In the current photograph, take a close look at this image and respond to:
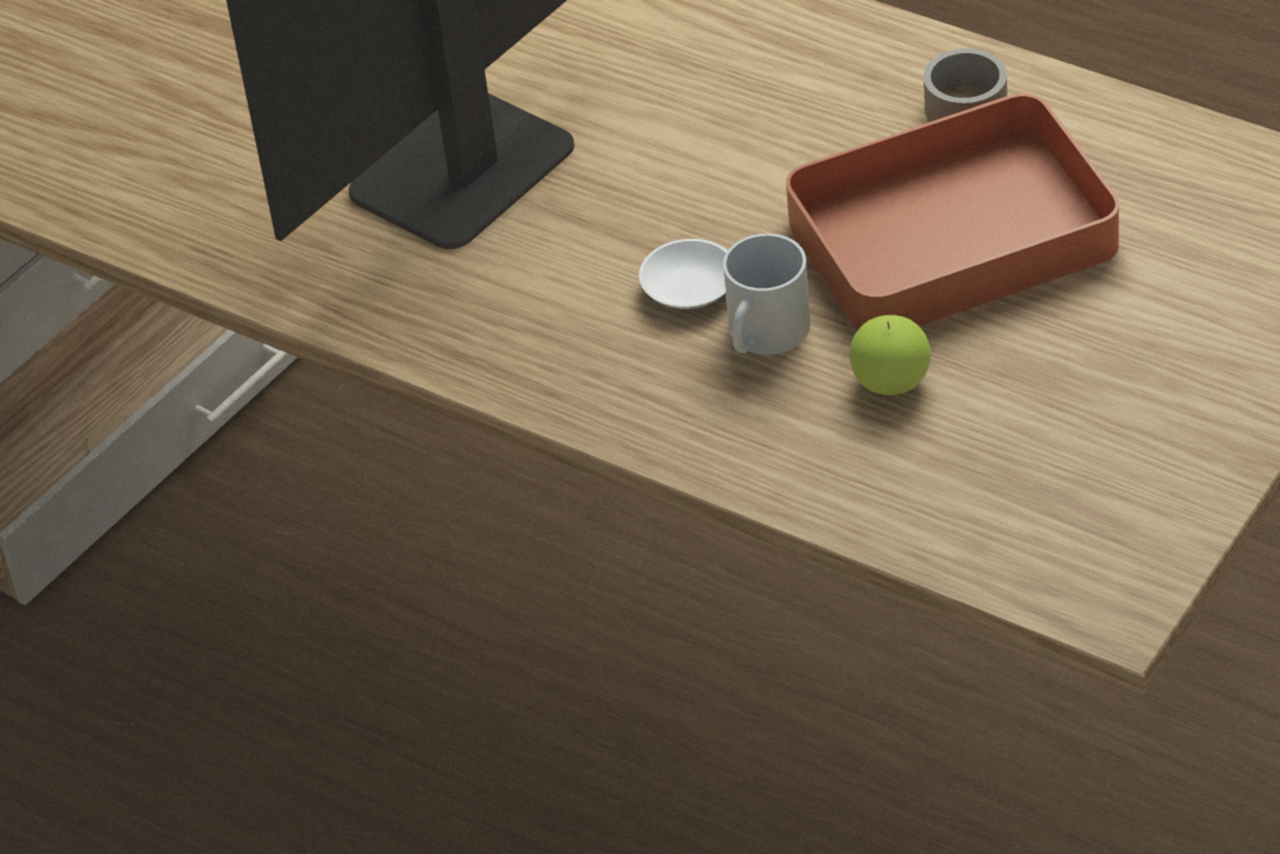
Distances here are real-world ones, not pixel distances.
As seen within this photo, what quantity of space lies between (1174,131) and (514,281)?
2.438ft

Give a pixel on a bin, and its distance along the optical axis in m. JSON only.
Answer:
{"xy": [953, 213], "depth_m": 4.111}

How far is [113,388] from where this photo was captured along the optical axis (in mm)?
5273

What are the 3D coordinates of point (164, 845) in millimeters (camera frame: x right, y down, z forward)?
(-588, 518, 4721)

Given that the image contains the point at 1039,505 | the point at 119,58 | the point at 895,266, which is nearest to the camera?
the point at 1039,505

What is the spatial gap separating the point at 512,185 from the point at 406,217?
0.402ft

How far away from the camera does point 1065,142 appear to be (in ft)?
13.485

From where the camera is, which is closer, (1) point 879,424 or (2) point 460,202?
(1) point 879,424

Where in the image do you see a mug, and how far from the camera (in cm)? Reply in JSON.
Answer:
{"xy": [766, 294], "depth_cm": 392.6}

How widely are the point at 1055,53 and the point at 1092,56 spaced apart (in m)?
0.055

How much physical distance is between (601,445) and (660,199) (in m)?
0.374

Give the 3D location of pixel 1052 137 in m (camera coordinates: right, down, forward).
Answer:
(0.448, -0.314, 4.144)

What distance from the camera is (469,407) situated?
3.971 metres

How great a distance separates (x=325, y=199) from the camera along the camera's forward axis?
4.041m

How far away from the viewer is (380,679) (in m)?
4.881

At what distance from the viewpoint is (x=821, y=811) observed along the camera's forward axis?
4.672 meters

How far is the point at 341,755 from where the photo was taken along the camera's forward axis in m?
4.799

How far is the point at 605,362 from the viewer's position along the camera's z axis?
400.0 centimetres
